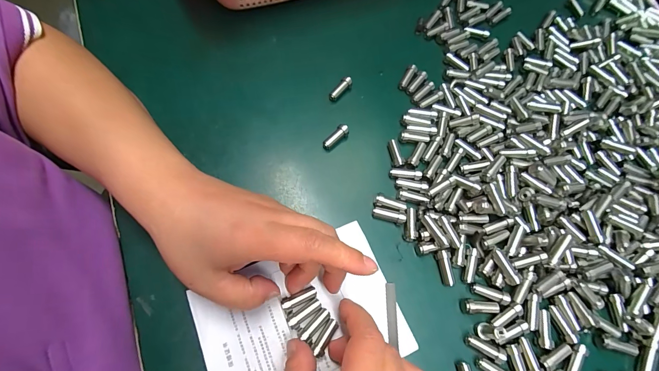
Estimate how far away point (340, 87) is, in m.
0.297
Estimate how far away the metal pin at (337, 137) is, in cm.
27.9
